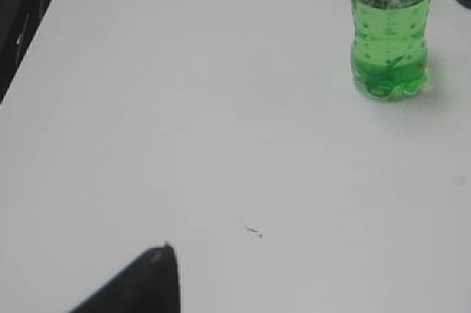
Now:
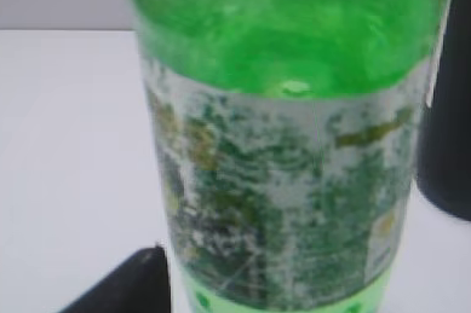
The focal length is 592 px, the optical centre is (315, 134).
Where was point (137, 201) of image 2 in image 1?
[313, 12]
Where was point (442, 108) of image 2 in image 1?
out of view
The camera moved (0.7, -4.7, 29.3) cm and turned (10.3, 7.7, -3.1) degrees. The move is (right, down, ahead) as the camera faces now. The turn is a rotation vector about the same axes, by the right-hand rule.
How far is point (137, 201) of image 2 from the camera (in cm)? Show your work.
Match in image 1: (313, 12)
Lens distortion: small
Without the rotation = (313, 12) rotated by (-10.3, -7.7, 3.1) degrees = (237, 118)
Parallax in x = 237 − 137 = 100 px
Pixels from centre = 237 − 315 = -78 px
Depth = (focal length × move right − pixels from centre × move ahead) / parallax = (592 × 0.7 − (-78) × 29.3) / 100 = (414.4 − (-2285.4)) / 100 = 2699.8 / 100 = 27.0 cm
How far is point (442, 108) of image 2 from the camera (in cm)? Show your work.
Match in image 1: out of view, so can't triangulate
Estimated depth ≈ 26.9 cm
